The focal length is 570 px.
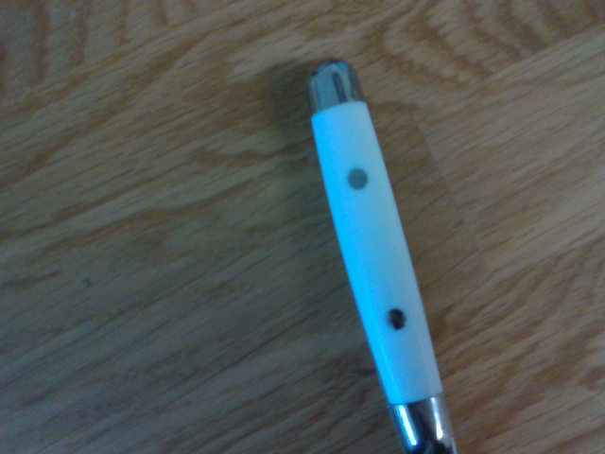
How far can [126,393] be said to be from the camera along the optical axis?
14.6 cm

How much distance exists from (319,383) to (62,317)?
0.068 metres

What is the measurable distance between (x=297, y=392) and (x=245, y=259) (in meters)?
0.036

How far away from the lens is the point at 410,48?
0.155m

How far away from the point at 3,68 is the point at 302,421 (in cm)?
12.2

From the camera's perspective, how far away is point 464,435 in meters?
0.144

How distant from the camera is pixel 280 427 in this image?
14.5 centimetres

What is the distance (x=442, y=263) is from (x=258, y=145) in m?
0.057

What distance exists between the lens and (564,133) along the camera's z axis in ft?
0.496

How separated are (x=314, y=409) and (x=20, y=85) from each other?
0.377 feet

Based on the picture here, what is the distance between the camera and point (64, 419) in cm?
14.6

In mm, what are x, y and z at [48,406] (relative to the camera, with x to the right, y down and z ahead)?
(-65, 47, 147)

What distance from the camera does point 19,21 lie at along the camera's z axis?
15.6cm

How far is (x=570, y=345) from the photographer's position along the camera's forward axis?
0.146 meters

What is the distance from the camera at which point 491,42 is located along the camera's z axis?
0.508ft

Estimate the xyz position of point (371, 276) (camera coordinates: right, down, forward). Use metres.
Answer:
(0.016, 0.013, 0.134)

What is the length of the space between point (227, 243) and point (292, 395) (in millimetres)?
42

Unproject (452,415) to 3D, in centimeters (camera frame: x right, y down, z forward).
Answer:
(3.7, 4.9, 14.5)
